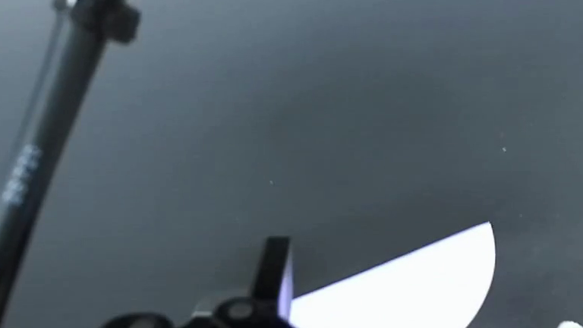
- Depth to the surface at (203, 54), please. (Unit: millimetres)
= 454
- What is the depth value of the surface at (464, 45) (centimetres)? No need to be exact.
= 43
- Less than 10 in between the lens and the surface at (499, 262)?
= No
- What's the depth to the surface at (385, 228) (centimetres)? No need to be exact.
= 50
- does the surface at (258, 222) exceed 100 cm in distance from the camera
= No
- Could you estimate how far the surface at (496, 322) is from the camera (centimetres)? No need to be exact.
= 53
